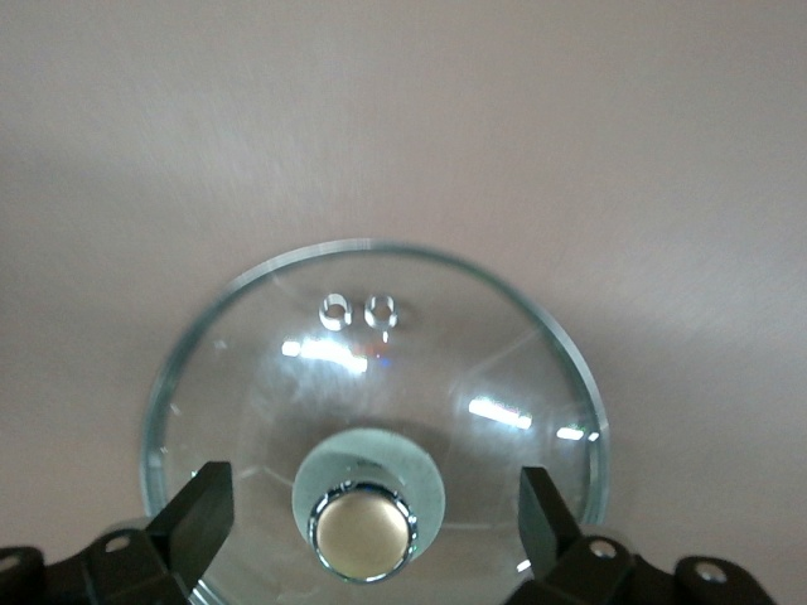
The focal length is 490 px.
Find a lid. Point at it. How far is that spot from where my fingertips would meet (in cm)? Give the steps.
Where the fingertips would meet: pixel (376, 492), depth ≈ 16.4 cm
Lid: pixel (376, 385), depth ≈ 25.2 cm
Forward = object depth - fingertip depth = 25.2 - 16.4 = 8.8 cm
Right of the fingertips ≈ -0.6 cm
Down from the fingertips ≈ -2.3 cm
Total distance = √(forward² + right² + down²) = √(8.8² + (-0.6)² + (-2.3)²) = 9.1 cm
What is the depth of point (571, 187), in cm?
24.1
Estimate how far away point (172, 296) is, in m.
0.246
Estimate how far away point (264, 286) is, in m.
0.245
